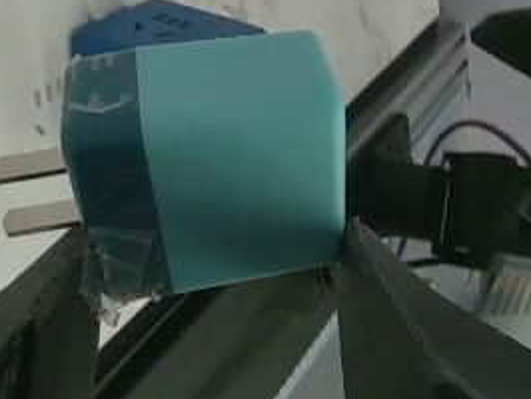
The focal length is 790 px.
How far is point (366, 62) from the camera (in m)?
0.662
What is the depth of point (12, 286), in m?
0.105
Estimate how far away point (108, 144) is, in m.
0.121
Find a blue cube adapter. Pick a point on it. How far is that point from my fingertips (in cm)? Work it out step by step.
Where the fingertips would meet: at (218, 234), depth ≈ 14.9 cm
Blue cube adapter: at (204, 144), depth ≈ 12.2 cm
Forward = object depth - fingertip depth = 12.2 - 14.9 = -2.7 cm
Right of the fingertips ≈ -0.2 cm
Down from the fingertips ≈ -1.7 cm
Distance = √(forward² + right² + down²) = √((-2.7)² + (-0.2)² + (-1.7)²) = 3.2 cm
